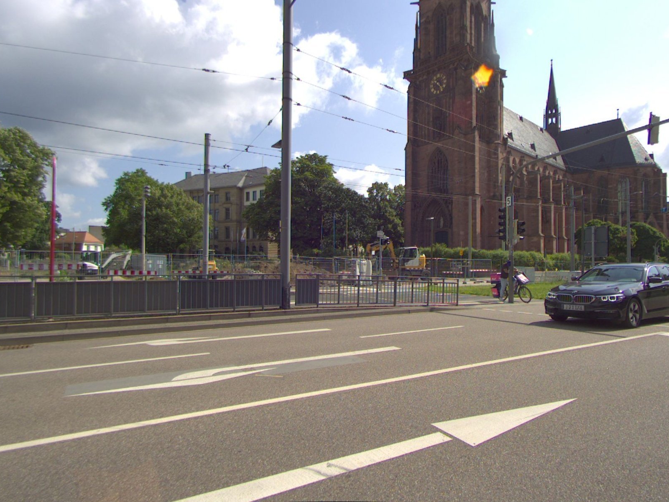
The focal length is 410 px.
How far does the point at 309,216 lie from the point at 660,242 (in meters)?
54.5

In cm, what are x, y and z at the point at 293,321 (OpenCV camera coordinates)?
(-105, 174, 1063)

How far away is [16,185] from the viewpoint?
2274 inches

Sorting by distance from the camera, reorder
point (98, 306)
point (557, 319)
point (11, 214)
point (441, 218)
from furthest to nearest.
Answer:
point (441, 218) → point (11, 214) → point (557, 319) → point (98, 306)

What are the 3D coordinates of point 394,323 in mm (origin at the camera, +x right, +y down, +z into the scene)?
(1443, 1679, 9921)

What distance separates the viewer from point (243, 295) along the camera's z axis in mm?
10936

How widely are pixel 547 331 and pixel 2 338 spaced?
35.2 feet

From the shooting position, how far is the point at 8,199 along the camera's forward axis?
2150 inches

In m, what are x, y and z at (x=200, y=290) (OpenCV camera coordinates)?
(-3.35, 0.94, 10.38)

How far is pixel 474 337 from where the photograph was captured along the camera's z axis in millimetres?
7837

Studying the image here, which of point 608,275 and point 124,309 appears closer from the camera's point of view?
point 124,309

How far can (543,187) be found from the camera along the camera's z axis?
68.5m

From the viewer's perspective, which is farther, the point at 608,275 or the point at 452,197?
the point at 452,197

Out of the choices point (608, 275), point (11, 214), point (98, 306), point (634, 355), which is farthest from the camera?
point (11, 214)

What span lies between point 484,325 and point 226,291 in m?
6.39

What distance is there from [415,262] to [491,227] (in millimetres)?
32684

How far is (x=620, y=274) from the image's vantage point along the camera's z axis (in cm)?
1144

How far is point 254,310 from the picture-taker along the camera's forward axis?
1092 cm

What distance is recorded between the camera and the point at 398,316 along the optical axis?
433 inches

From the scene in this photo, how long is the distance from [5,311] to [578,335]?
11.3 meters

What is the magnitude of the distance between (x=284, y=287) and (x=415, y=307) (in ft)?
14.2

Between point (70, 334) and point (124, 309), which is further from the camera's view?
point (124, 309)

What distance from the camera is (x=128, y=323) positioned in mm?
9491
